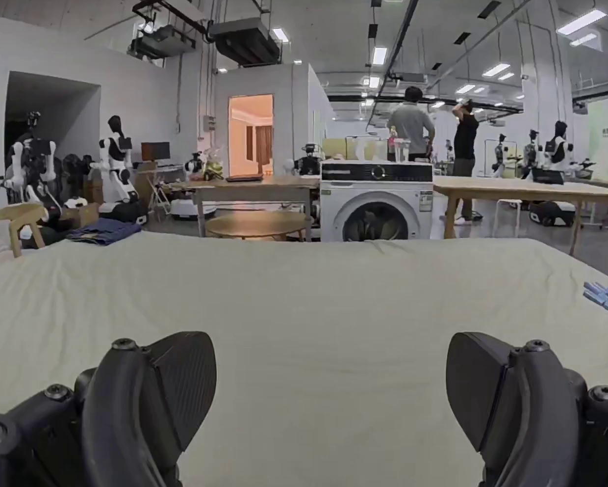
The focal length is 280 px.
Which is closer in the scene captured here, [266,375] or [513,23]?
[266,375]

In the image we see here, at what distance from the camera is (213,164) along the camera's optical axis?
186.7 centimetres

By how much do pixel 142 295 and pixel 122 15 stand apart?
21.663 ft

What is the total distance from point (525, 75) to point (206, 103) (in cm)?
759.8

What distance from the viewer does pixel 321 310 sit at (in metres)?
0.551

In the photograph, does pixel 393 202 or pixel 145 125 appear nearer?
pixel 393 202

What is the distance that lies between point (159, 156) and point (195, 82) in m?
1.921

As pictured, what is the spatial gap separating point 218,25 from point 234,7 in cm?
182.7

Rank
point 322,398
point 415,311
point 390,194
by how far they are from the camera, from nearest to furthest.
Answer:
point 322,398
point 415,311
point 390,194

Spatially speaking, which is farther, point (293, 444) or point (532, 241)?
point (532, 241)

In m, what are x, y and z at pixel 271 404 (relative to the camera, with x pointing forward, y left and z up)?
(0.323, 0.045, -0.206)

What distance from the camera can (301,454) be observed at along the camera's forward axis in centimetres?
25.0

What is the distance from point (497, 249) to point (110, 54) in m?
6.165

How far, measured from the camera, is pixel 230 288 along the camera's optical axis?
0.646 m

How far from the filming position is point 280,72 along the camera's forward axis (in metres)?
5.608

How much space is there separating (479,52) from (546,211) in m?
6.069

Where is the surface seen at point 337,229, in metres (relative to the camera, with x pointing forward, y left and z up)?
(1.443, -0.172, 0.069)

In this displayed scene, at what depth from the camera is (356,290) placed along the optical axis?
62.6 cm

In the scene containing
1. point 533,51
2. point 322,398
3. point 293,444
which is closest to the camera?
point 293,444

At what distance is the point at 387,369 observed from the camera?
37.4 centimetres

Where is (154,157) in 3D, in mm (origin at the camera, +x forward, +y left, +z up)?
(4870, 3007, 1595)

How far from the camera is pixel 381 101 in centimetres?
694.9

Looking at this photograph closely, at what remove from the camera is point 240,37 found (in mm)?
4240
